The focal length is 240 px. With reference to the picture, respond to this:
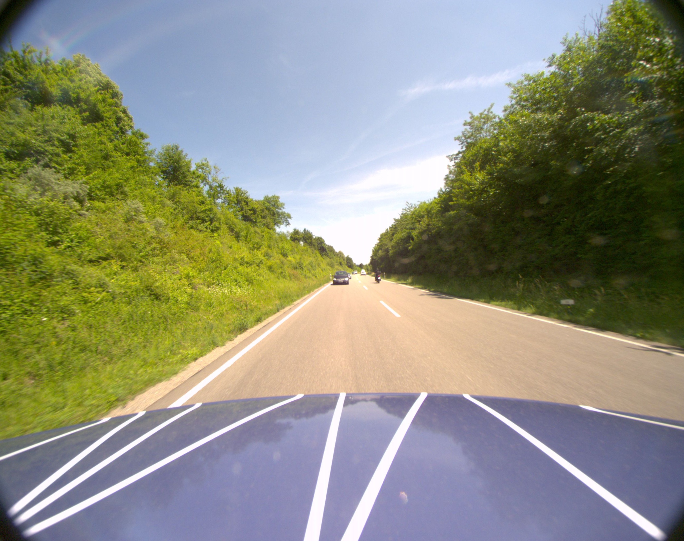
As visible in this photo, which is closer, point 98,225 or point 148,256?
point 98,225

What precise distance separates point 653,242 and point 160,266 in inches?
788

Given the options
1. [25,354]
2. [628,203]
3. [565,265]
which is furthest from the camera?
[565,265]

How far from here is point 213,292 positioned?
1272 centimetres

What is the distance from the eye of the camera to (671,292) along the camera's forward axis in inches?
296

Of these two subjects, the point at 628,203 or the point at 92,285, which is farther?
the point at 628,203

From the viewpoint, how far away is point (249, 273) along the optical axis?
1824 centimetres

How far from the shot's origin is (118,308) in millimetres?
7462

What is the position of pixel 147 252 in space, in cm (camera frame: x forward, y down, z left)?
(1208, -104, 982)

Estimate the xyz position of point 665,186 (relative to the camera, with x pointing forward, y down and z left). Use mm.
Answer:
(7586, -2719, -10159)

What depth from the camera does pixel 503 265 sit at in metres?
15.9

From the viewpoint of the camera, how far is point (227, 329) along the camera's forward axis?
24.9 feet

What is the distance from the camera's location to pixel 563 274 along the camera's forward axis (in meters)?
11.7

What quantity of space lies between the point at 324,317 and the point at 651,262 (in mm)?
11655

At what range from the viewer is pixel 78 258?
849cm

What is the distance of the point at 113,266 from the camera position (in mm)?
9794

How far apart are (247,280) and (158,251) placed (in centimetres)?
566

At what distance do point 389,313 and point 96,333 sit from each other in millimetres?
8827

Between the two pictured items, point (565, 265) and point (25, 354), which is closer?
point (25, 354)

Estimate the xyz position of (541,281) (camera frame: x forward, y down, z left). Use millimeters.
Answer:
(13150, 456, -10876)

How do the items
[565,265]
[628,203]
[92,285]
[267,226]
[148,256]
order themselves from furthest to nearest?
[267,226]
[148,256]
[565,265]
[628,203]
[92,285]

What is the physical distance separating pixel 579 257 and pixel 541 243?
2.01m

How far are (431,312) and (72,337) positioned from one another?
10545 mm
